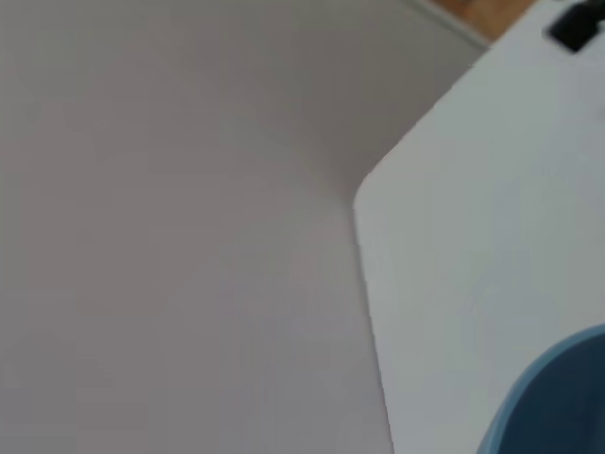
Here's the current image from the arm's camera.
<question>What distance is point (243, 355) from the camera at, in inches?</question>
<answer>19.4 in or so.</answer>
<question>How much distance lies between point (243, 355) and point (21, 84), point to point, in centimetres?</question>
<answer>About 27.0 cm, straight-line.</answer>
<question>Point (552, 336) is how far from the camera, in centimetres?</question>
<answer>Close to 43.6 cm.</answer>
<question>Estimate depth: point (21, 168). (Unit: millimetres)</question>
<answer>Close to 474 mm.</answer>
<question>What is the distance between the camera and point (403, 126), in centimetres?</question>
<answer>Somewhere near 91.0 cm.</answer>
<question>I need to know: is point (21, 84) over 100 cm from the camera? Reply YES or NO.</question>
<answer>NO</answer>
